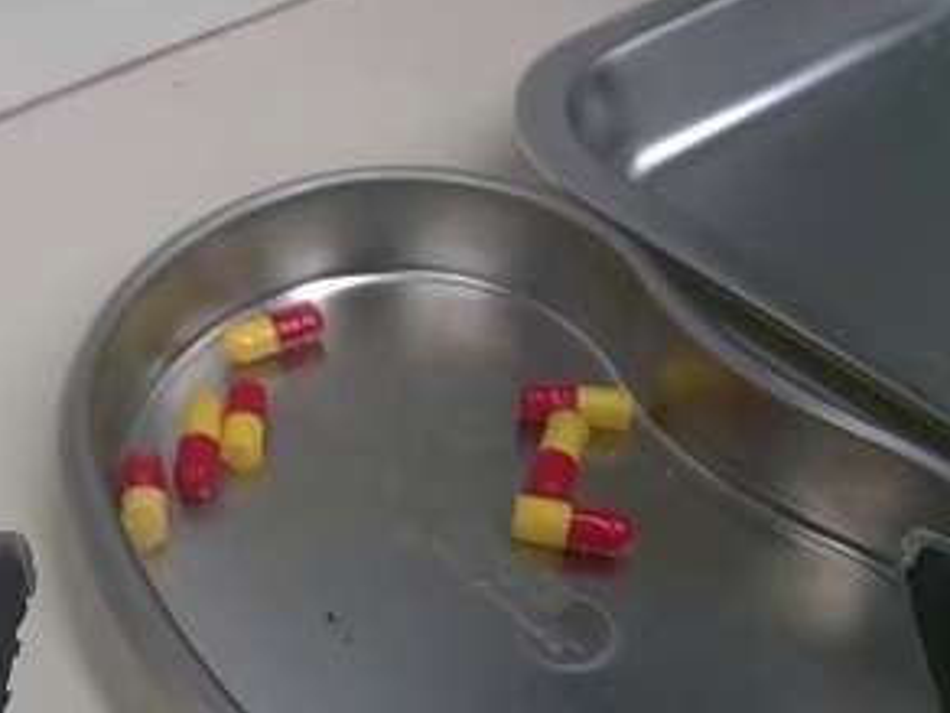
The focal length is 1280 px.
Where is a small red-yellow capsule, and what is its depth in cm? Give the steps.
Position in the image: (597, 535)
Edges: (516, 517), (634, 539)
Size in the image = √((634 - 516)² + (539 - 517)²) = 120 px
Actual size ≈ 2.0 cm
Distance from the camera = focal length × actual size / size in the image = 1280 × 2.0 / 120 = 21.3 cm
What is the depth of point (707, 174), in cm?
28.8
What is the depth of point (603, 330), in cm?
24.1
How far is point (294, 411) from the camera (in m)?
0.24
